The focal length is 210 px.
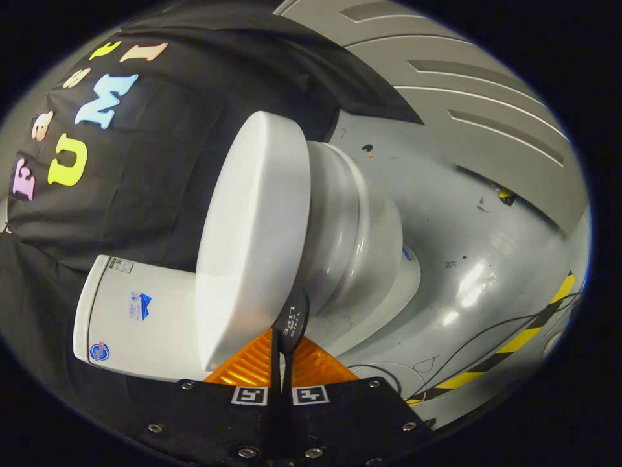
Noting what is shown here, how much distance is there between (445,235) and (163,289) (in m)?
0.73

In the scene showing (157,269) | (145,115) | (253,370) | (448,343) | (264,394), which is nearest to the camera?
(264,394)

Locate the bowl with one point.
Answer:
(357, 240)

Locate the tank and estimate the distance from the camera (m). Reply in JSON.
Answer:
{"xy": [136, 318], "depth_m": 0.318}

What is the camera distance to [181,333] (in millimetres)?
359

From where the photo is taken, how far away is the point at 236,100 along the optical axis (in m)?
0.79

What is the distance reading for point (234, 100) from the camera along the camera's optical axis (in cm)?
78.8

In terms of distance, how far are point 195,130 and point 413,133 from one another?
0.93m

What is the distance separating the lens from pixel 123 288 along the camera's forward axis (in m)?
0.35

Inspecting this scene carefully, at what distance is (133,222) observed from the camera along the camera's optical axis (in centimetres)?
80.4

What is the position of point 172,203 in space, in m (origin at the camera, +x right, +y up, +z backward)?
(-0.676, 0.180, -0.877)

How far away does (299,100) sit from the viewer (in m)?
0.91

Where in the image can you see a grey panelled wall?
(467, 96)

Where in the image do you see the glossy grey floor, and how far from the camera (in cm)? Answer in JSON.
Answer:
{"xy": [459, 260], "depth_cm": 41.2}

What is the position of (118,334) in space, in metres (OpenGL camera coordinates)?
(-0.398, -0.244, -0.254)

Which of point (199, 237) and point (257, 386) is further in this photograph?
point (199, 237)

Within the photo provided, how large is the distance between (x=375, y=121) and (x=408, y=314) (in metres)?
0.85

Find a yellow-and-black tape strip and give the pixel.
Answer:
[518, 341]

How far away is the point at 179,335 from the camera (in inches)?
13.80

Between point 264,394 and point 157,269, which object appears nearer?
point 264,394

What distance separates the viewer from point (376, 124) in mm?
776

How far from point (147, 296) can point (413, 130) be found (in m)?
1.01
